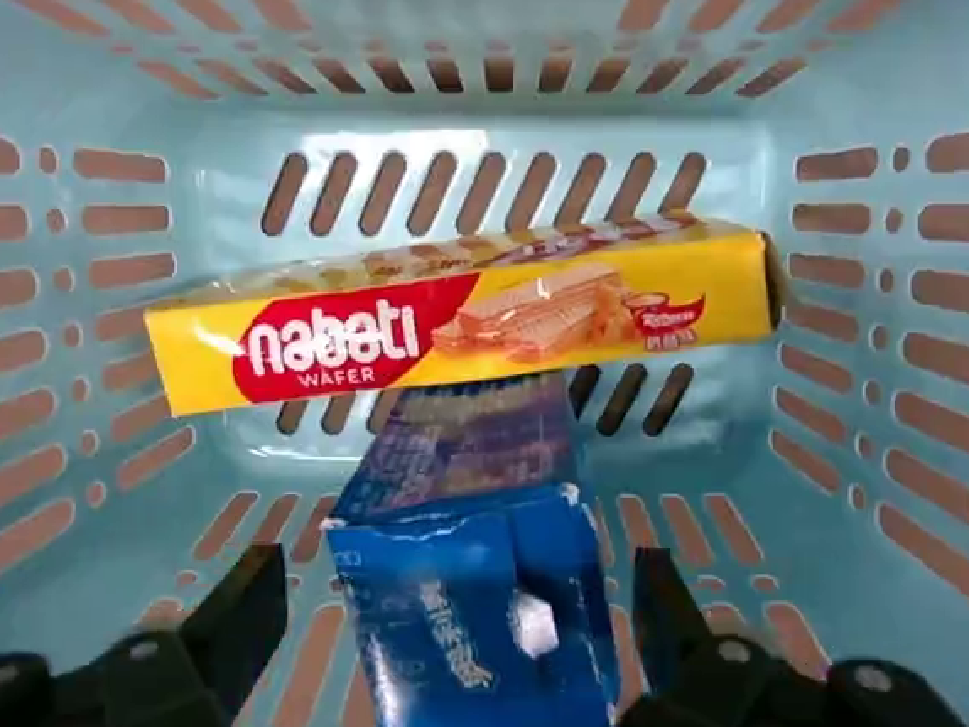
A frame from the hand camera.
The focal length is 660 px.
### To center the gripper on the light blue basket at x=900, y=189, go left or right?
For the light blue basket at x=900, y=189, it's right.

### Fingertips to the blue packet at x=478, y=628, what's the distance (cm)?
2.2 centimetres away.

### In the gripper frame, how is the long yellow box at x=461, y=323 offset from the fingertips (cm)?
In the end effector's own frame, reaching the long yellow box at x=461, y=323 takes a move of 0.4 centimetres left, 5.2 centimetres up and 5.6 centimetres forward.

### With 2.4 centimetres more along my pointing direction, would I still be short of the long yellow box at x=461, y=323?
yep

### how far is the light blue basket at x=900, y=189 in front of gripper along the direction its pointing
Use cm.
6.3 centimetres in the pointing direction.

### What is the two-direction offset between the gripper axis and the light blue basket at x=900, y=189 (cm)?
It's 13.4 centimetres right and 9.4 centimetres up in the gripper's frame.

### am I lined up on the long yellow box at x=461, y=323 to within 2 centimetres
nope

